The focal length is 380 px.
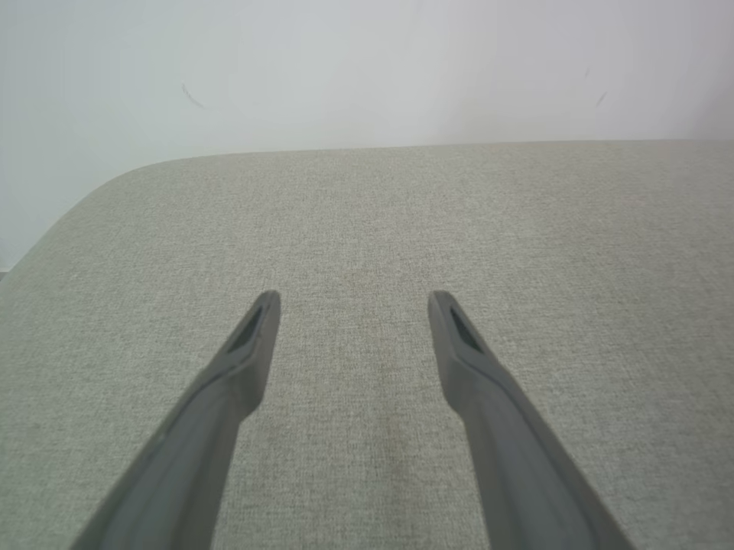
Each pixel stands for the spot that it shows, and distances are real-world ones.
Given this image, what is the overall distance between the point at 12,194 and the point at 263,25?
0.49 m

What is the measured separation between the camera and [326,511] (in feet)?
0.45

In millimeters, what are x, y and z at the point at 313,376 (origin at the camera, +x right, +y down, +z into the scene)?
(-24, 47, 172)

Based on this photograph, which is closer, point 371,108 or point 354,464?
point 354,464

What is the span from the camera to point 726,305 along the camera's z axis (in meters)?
0.20

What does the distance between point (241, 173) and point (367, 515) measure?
0.959 feet

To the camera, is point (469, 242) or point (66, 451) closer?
point (66, 451)

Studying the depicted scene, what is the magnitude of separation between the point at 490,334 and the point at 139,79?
52.9 centimetres

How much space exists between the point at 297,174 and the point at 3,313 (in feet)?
0.76

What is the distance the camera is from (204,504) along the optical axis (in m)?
0.06

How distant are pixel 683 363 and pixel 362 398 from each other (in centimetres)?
14.8

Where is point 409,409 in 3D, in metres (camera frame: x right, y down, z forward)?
(0.018, 0.057, 0.160)

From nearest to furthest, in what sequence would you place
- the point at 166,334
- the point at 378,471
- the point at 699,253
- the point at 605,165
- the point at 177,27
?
the point at 378,471
the point at 166,334
the point at 699,253
the point at 605,165
the point at 177,27

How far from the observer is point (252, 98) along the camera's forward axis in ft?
1.58

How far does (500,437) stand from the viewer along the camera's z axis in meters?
0.07

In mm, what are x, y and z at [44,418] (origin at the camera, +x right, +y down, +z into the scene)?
(-150, 68, 164)

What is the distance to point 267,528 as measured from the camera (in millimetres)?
133

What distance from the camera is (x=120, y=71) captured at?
17.69 inches

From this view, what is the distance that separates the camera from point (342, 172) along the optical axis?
0.32 metres

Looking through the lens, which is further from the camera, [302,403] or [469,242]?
[469,242]

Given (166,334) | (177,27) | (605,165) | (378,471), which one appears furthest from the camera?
(177,27)

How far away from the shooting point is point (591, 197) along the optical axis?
27.4 cm

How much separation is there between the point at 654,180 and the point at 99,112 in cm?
64.1
